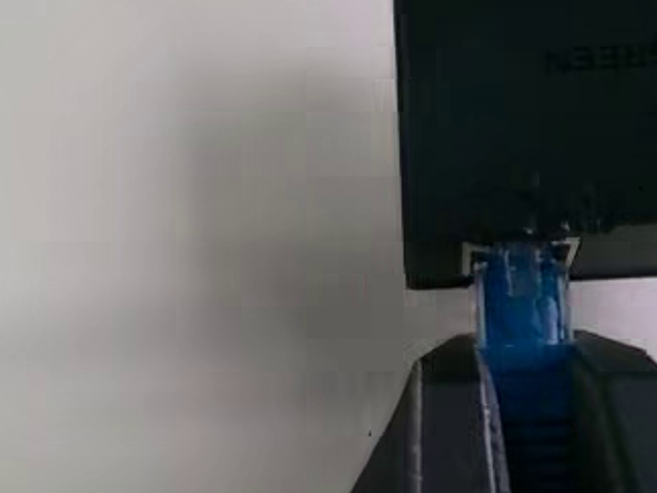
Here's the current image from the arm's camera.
**What's the depth of the small black box at (629, 86) in this frame, in meters?**
0.094 m.

**How far does the surface at (422, 39) lie from the point of view of this shot, in meters?**
0.100 m.

**Between the surface at (532, 80) and the small black box at (629, 86), how far is it, in meters?**
0.012 m.

**If I'm looking through this camera, how far away is the surface at (595, 262), in meters?**
0.096 m.

**I'm checking: the surface at (432, 51) further than 0.04 m from the camera? (yes/no)**
Yes.

**What's the depth to the surface at (467, 232), in meters?**
0.091 m.

**Where along the depth axis is the surface at (532, 80), counting from the camera, in meters?**
0.096 m.

**Guess how far the surface at (465, 157) is from the lens. Answer in meters.**
0.095 m.

